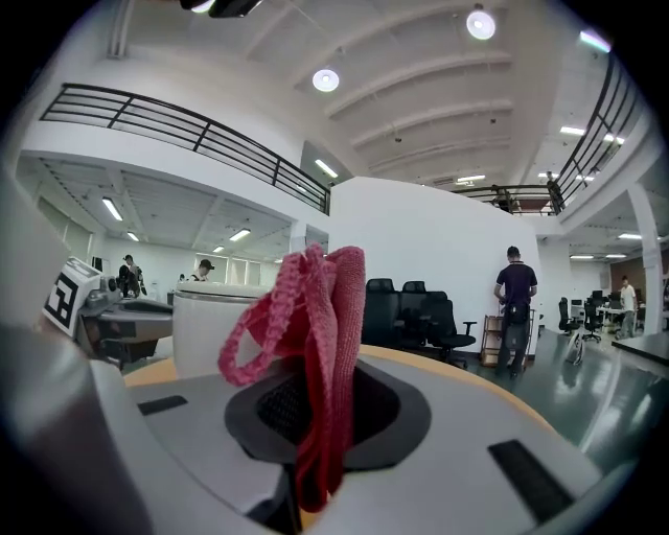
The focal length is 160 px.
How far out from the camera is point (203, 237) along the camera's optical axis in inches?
156.95

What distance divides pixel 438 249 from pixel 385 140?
479.8cm

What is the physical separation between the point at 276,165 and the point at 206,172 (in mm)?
1384

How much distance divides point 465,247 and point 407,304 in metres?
1.379

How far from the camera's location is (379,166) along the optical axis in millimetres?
5644

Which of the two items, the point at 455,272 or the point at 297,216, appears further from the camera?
the point at 297,216

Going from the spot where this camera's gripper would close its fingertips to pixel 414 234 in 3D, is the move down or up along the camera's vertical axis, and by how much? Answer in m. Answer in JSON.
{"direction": "up", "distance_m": 0.747}

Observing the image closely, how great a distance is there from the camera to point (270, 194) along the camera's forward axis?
8.233 ft

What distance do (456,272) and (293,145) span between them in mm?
4238

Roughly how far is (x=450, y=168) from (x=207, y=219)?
8.664m

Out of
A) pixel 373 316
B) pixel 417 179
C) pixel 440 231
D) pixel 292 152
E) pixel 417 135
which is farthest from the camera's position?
pixel 417 179

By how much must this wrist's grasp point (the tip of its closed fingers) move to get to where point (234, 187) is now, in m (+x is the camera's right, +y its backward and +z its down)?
(-1.497, -1.937, -1.384)

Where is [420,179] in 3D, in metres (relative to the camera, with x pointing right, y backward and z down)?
(3.986, -6.001, -4.276)

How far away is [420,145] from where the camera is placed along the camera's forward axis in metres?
4.411

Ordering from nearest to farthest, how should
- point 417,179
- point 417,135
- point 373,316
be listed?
point 373,316
point 417,135
point 417,179

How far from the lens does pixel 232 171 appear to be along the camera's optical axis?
196.5 centimetres

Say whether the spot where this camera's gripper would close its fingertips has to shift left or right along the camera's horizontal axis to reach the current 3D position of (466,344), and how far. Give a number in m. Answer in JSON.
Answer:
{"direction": "right", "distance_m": 1.511}

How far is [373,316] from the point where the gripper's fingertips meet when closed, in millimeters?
1799

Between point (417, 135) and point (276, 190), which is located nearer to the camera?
point (276, 190)

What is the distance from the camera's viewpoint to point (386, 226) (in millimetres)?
2892

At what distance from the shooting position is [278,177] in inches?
110.09

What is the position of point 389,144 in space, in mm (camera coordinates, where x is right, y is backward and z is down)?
(2062, -4632, -4680)

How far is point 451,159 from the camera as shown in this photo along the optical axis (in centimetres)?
456.8

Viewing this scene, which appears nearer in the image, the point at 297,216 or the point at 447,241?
the point at 447,241

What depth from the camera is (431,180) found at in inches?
229.03

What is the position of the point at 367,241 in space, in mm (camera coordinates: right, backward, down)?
(701, -3098, -638)

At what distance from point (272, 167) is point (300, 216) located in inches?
44.71
